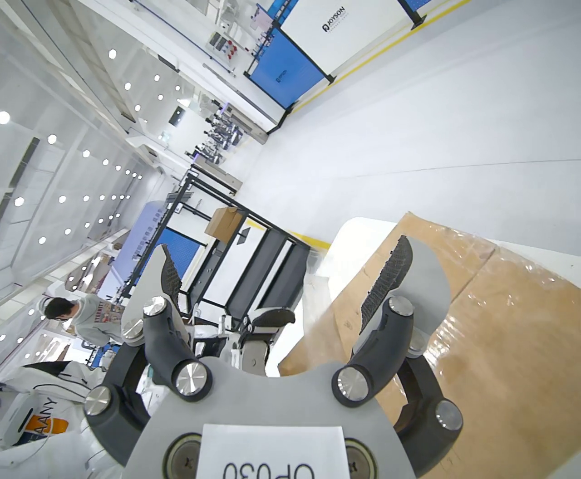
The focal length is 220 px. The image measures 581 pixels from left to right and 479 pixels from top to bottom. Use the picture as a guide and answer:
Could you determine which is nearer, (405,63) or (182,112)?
(405,63)

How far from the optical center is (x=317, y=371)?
0.201 ft

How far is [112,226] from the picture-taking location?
5008 millimetres

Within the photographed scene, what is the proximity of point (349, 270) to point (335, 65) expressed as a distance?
11.101 ft

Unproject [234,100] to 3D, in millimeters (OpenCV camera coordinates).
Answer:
(-787, -2305, 3808)

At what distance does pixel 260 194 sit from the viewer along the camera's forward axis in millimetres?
3291

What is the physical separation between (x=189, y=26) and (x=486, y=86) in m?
3.822

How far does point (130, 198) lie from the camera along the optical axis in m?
5.102

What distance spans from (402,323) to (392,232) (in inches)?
9.86

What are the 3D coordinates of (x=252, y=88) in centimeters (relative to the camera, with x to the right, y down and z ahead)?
(-47.4, -247.2, 373.0)

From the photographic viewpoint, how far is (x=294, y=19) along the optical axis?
2522 millimetres

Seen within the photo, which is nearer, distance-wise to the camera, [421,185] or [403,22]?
[421,185]

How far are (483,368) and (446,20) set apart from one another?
2720 millimetres

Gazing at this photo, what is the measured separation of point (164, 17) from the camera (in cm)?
287.0

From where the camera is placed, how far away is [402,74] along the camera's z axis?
70.92 inches

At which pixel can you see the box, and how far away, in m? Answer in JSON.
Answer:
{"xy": [500, 341], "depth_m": 0.152}

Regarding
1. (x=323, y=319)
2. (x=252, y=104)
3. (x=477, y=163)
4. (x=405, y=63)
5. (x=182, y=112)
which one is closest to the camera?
(x=323, y=319)

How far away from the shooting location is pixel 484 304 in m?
0.170
